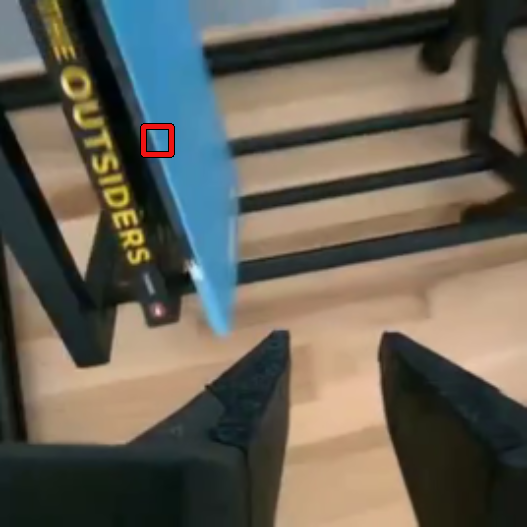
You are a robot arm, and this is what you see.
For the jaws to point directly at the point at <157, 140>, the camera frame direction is up.
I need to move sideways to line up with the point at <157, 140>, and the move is 0.057 m left.
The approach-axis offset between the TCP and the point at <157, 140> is 0.090 m.
